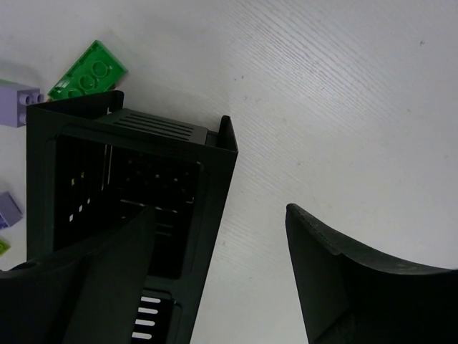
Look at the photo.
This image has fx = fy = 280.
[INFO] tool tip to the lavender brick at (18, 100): 20.3 centimetres
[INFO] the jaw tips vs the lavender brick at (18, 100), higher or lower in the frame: lower
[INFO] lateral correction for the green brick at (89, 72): left
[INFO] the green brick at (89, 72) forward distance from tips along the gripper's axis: 13.6 centimetres
